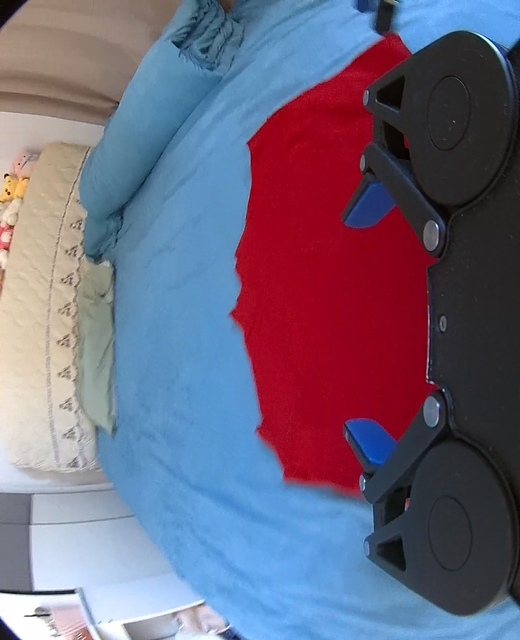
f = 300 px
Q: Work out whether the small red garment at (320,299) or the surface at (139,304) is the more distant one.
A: the surface at (139,304)
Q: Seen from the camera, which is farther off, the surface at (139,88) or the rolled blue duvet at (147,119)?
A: the rolled blue duvet at (147,119)
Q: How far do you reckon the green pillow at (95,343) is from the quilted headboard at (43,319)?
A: 47.6 centimeters
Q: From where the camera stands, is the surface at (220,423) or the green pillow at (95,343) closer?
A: the surface at (220,423)
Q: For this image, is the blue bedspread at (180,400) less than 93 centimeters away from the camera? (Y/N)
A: Y
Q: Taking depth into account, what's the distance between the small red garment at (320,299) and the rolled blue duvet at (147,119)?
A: 68.4 centimeters
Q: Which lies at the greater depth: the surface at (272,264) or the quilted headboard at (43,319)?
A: the quilted headboard at (43,319)
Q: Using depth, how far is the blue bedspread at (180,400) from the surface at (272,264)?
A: 31.7 centimeters
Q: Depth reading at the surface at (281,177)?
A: 32.9 centimeters
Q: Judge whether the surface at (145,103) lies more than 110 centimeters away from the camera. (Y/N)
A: N
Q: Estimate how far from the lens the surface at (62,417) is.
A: 108.6 centimeters
